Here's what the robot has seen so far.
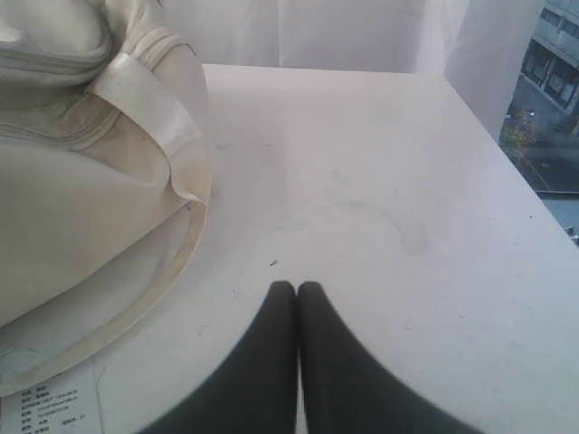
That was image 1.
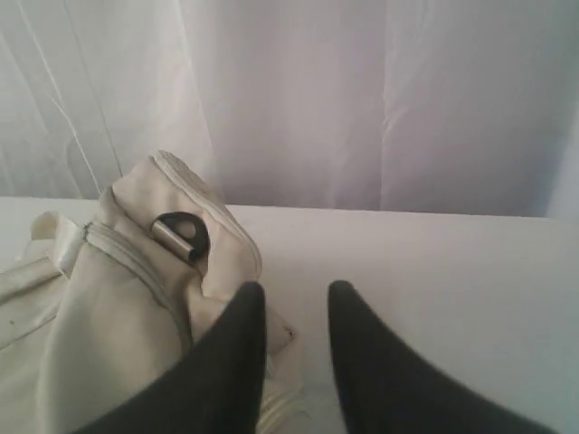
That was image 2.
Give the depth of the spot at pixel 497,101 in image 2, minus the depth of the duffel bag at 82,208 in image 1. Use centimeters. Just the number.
26.5
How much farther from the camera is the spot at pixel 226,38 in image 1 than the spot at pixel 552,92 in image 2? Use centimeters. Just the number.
21.1
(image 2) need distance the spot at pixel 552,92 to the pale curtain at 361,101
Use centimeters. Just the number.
21.6
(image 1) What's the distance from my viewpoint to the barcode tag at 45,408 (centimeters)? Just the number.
25.2
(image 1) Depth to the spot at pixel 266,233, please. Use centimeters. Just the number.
38.5
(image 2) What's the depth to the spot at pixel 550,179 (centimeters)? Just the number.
59.3
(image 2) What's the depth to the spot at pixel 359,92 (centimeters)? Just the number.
54.9
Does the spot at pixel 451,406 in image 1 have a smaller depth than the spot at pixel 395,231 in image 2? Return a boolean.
true
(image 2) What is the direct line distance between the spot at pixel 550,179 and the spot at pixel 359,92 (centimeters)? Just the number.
28.2
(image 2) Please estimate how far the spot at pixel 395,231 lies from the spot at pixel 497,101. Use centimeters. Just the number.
19.7
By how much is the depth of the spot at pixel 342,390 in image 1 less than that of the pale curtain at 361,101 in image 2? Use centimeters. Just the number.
48.6
